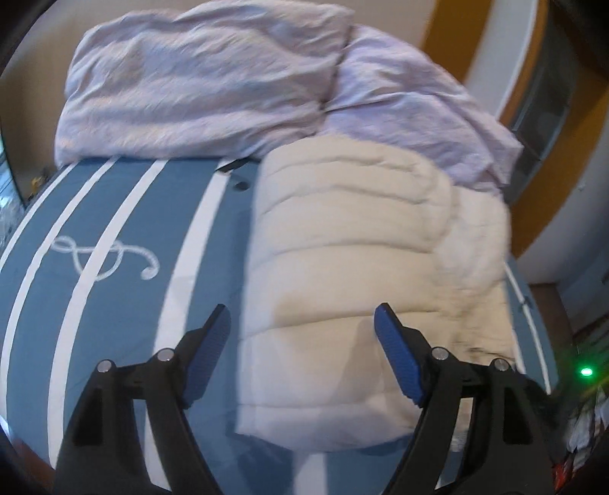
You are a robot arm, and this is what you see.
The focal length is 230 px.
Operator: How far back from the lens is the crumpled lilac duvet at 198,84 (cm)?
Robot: 31.0
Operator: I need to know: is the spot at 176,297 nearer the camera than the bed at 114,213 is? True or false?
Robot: True.
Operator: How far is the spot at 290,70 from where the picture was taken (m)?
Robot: 0.324
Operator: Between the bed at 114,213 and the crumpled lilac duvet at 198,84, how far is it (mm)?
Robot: 263
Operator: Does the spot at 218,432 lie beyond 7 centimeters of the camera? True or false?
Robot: True.
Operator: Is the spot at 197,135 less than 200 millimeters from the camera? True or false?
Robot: False.
